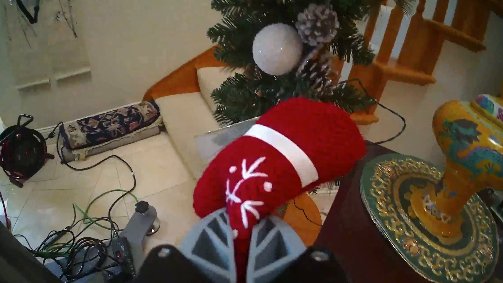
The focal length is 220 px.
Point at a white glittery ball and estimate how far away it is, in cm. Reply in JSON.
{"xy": [277, 48], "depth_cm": 26.8}
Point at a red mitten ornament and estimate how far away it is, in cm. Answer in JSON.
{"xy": [271, 160], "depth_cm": 9.5}
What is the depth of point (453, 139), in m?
0.195
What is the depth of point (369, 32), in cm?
67.1
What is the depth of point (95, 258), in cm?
73.3
